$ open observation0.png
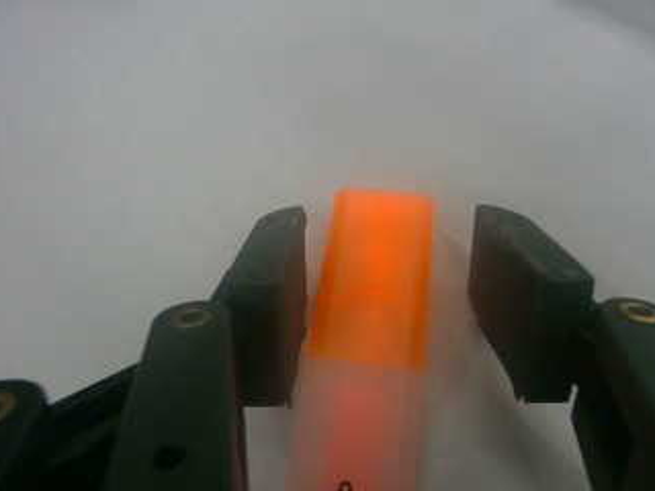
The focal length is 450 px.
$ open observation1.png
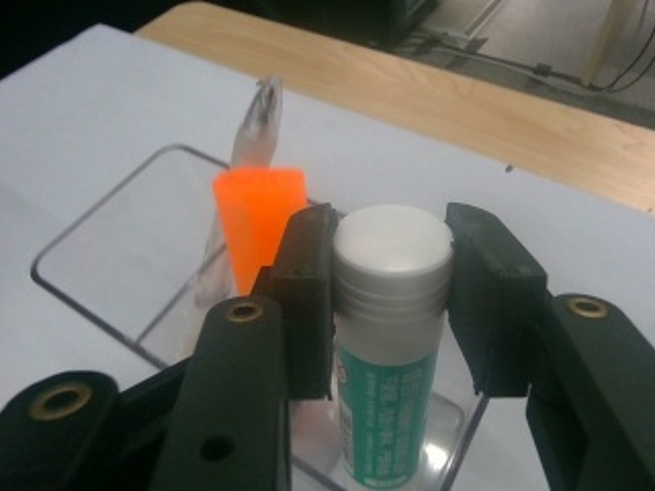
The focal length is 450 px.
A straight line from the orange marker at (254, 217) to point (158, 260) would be 65 millimeters long.
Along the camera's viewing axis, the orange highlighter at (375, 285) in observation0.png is 88 millimeters out.
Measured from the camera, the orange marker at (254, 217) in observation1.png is 121 millimeters away.
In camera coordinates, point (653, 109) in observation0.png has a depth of 121 millimeters.
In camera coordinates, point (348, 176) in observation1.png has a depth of 280 millimeters.
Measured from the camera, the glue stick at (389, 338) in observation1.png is 91 millimeters away.
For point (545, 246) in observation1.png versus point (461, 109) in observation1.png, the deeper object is point (461, 109) in observation1.png.
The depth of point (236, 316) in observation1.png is 74 millimeters.
